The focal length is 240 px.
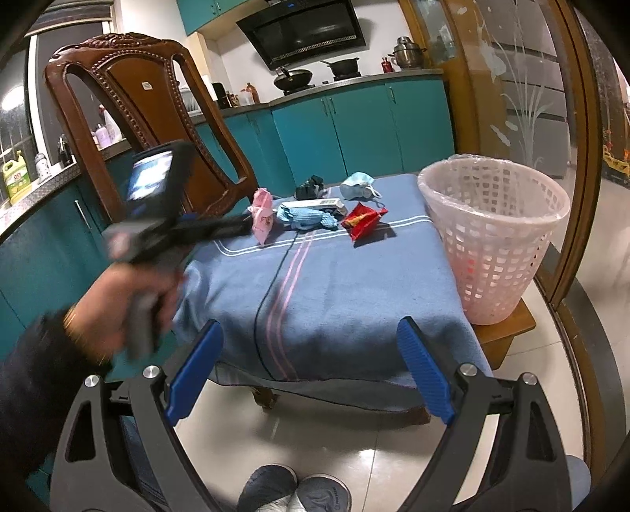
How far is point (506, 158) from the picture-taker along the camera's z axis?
0.738m

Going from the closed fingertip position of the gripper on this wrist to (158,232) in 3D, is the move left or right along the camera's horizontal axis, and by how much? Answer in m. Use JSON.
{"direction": "left", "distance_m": 0.130}

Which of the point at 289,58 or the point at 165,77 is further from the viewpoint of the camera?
the point at 289,58

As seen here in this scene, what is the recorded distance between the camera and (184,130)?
42.5cm

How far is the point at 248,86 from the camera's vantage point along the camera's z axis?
181.8cm

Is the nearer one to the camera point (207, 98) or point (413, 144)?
point (207, 98)

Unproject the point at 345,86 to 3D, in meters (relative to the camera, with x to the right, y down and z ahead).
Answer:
(0.230, -1.152, 1.352)

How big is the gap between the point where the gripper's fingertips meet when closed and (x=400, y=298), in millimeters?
152

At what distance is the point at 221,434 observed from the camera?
522mm

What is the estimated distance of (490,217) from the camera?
0.232 metres

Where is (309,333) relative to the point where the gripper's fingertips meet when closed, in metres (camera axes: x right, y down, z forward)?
(-0.004, 0.049, 0.130)

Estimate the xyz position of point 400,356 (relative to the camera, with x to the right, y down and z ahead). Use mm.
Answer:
(96, 110, 236)

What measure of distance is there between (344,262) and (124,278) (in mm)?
268

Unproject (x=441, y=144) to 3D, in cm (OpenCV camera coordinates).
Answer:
(92.9, -79.9, 142.8)

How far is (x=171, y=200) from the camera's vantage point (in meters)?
0.185

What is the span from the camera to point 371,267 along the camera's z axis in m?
0.305

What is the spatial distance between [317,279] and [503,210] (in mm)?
430

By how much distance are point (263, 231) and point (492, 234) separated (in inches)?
14.64

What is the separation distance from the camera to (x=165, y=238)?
179mm

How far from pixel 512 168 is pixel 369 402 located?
1.675ft

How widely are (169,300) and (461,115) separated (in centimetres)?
171.2

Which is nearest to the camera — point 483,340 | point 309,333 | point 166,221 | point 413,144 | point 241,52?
point 166,221

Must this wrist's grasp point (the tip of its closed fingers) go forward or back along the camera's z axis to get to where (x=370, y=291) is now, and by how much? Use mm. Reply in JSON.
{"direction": "forward", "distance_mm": 142}

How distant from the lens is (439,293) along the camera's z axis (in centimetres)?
23.3

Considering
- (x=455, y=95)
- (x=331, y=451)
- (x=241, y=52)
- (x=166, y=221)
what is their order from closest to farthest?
1. (x=166, y=221)
2. (x=331, y=451)
3. (x=455, y=95)
4. (x=241, y=52)

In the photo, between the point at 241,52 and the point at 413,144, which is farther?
the point at 241,52

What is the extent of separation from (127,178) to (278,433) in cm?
87.6
